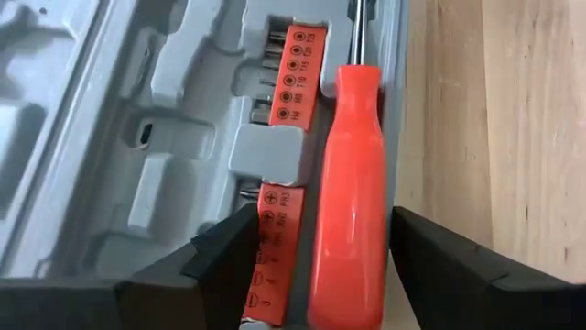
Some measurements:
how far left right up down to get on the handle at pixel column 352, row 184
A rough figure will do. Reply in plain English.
1 centimeter right and 2 centimeters up to line up with the handle at pixel column 352, row 184.

